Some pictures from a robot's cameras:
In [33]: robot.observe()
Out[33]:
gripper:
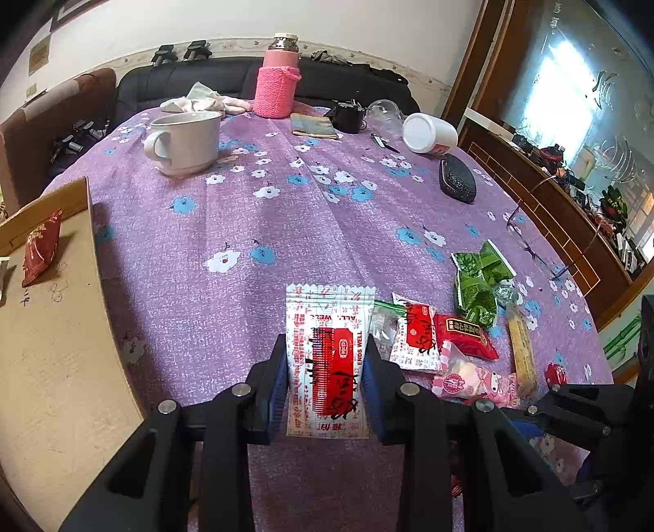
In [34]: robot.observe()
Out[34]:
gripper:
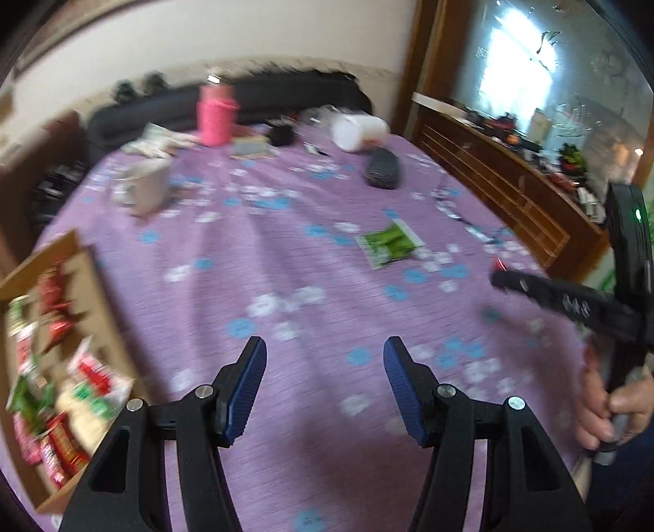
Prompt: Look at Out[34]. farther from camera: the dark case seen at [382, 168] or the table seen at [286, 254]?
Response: the dark case

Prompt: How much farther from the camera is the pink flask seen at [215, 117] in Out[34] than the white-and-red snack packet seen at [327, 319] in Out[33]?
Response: 0.323 m

